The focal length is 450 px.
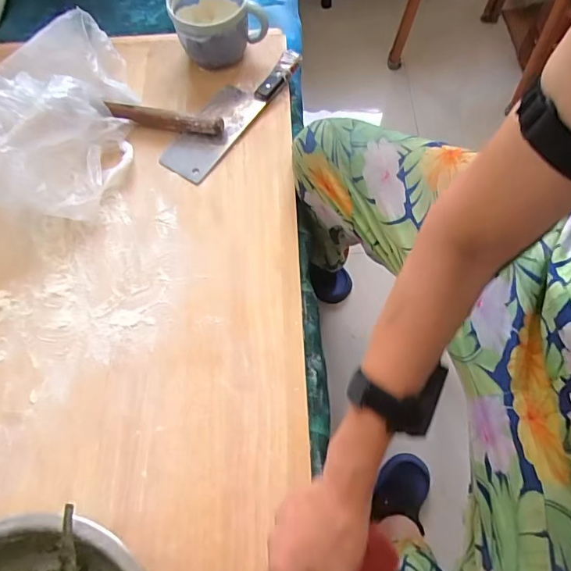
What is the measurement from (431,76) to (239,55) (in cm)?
80.1

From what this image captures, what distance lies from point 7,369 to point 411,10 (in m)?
1.184

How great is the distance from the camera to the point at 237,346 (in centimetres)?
55.1

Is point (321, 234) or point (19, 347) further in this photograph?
point (321, 234)

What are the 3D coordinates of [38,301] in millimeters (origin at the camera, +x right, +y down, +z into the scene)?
(-315, 19, 581)

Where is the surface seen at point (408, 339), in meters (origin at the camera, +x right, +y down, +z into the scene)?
(0.094, 0.041, 0.346)

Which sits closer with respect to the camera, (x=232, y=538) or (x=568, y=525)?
(x=568, y=525)

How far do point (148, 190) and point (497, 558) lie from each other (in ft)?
1.872

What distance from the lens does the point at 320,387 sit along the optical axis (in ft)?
1.847

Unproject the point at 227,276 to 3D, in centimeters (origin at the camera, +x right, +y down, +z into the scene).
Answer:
(-7.5, -1.3, 58.2)

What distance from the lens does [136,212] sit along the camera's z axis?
620 mm

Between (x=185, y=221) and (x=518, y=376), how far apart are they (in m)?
0.438

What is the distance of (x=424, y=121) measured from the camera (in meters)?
1.394

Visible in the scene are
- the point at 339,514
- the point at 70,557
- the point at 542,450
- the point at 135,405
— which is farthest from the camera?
the point at 135,405

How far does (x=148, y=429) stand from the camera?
0.525 meters

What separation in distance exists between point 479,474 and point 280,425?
210 millimetres

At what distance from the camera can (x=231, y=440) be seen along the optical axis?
0.517 metres

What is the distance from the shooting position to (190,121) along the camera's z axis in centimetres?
63.7

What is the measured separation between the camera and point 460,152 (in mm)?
491

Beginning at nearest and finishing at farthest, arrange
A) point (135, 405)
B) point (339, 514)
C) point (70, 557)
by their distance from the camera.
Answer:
point (339, 514) → point (70, 557) → point (135, 405)

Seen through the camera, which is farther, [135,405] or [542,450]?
[135,405]

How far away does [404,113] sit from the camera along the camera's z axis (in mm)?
1365

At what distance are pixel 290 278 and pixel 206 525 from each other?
0.287 meters
